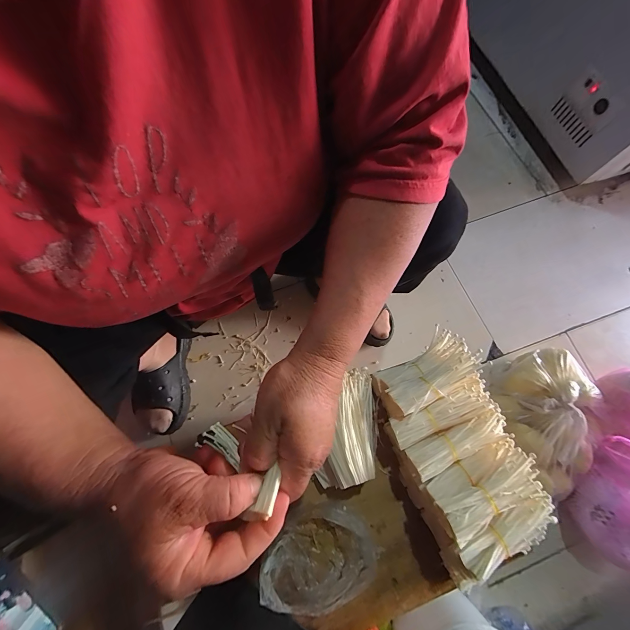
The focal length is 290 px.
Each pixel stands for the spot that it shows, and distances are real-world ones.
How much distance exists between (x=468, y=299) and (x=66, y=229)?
81.1 centimetres

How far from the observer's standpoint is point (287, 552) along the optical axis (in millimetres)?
349

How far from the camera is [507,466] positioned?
0.304 metres

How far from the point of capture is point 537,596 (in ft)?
1.883

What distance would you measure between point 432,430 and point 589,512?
502 millimetres

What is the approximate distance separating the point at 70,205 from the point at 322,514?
14.91 inches

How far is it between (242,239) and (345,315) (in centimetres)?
10.5

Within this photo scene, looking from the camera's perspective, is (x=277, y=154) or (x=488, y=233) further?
(x=488, y=233)

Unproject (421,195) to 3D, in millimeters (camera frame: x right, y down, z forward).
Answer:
(83, -92, 222)

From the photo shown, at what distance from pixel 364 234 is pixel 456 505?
28.0 centimetres

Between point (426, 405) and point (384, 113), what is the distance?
0.298 metres

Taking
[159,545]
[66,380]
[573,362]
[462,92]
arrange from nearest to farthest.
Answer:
[159,545] < [462,92] < [66,380] < [573,362]

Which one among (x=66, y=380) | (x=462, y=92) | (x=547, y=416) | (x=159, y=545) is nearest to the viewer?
(x=159, y=545)

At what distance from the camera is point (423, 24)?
17.1cm

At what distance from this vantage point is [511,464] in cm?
30.7

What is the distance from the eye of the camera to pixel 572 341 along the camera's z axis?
74.2 centimetres

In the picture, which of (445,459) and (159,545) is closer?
(159,545)

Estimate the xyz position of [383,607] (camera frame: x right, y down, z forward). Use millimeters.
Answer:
(82, 350, 342)

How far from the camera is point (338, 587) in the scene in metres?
0.320

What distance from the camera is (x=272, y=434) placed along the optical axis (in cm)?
20.4

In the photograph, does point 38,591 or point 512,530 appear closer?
point 512,530

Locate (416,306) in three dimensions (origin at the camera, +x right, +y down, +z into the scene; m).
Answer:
(0.271, -0.023, 0.762)

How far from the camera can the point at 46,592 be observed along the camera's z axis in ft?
1.176
